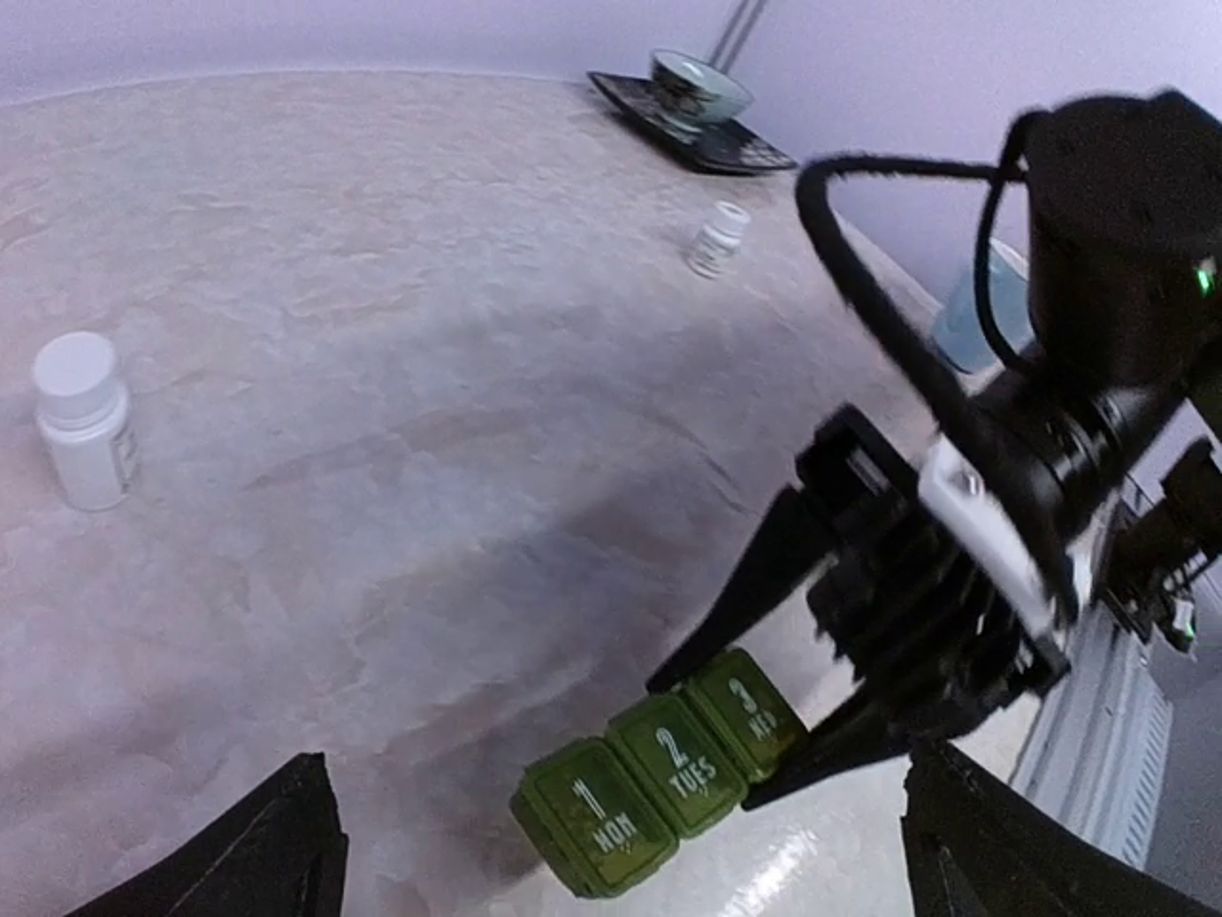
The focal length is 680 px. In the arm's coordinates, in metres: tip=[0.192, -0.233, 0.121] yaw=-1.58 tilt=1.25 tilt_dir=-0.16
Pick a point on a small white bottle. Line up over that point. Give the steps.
Small white bottle: pixel (83, 415)
Going straight down, the gripper lands at: (469, 881)
Offset right in the image ≈ -0.148 m
Offset up in the image ≈ 0.095 m
Image right, in the arm's axes = (cos(yaw), sin(yaw)) = (cos(-1.58), sin(-1.58)) = (-0.009, -1.000)
Image up, in the arm's axes = (-sin(yaw), cos(yaw)) = (1.000, -0.009)
Move = offset right * image right + offset up * image up = -0.148 * (-0.009, -1.000) + 0.095 * (1.000, -0.009) = (0.096, 0.147) m
New position = tip + move = (0.192, -0.233) + (0.096, 0.147) = (0.288, -0.086) m
Length of the move = sqrt(0.096^2 + 0.147^2) = 0.176 m
Already lined up (within 0.02 m)? 0.176 >= 0.02, so no
